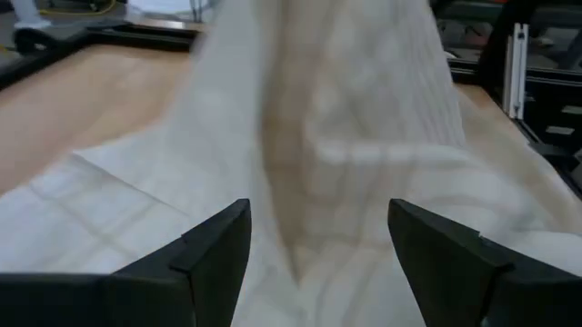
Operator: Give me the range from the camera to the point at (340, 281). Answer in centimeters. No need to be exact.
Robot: 22 centimeters
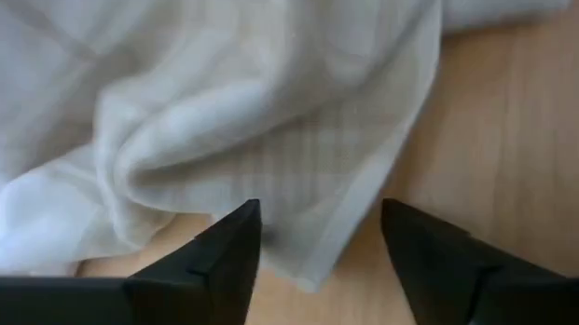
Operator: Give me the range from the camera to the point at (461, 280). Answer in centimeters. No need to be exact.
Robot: 6 centimeters
